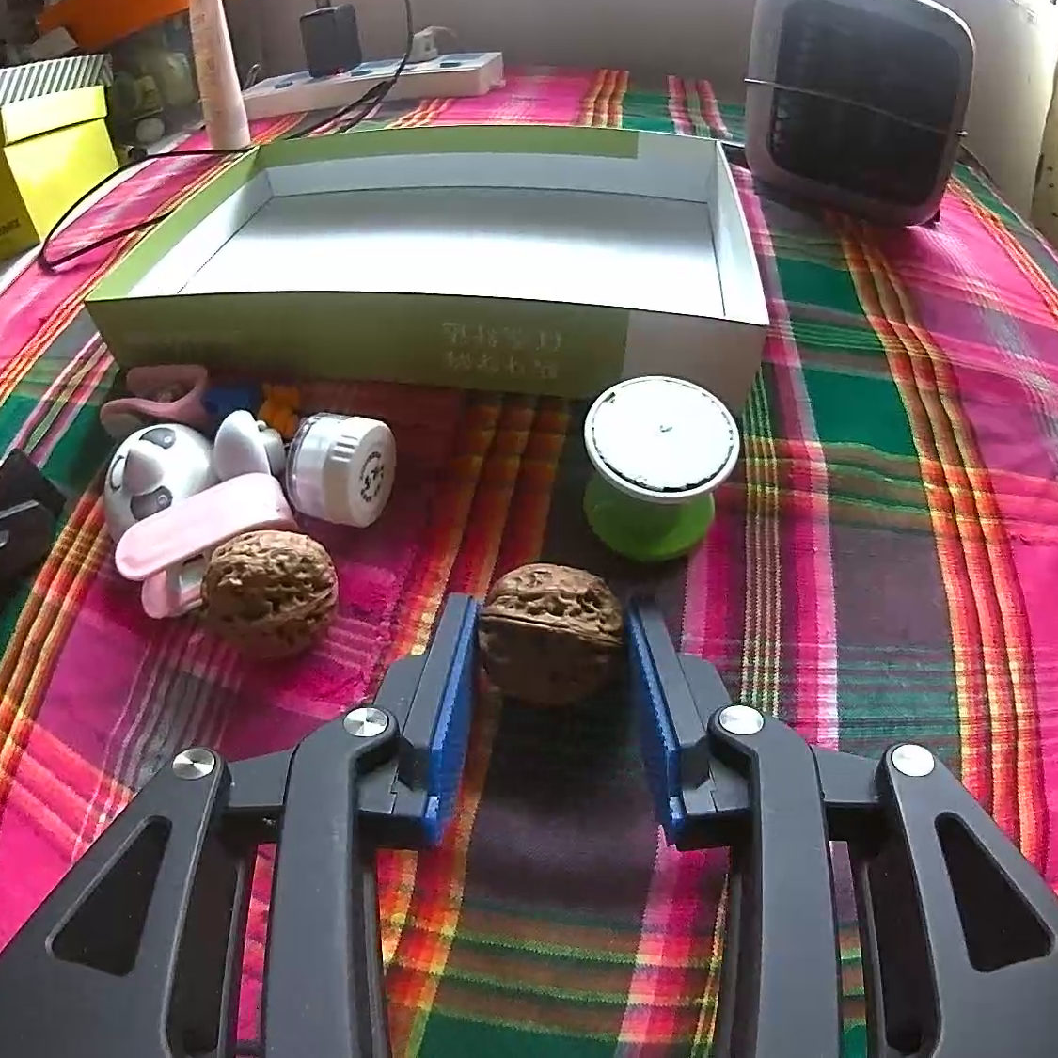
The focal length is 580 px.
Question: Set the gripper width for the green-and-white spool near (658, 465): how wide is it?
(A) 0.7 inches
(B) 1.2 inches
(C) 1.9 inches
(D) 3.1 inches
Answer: B

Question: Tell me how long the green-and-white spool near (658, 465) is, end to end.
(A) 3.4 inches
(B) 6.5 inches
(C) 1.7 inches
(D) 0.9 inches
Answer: C

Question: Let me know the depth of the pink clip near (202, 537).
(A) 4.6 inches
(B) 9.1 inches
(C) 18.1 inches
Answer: A

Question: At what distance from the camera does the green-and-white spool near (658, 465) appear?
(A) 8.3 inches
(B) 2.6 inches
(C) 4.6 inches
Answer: C

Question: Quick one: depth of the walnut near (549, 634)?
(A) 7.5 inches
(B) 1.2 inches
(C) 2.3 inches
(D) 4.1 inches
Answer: D

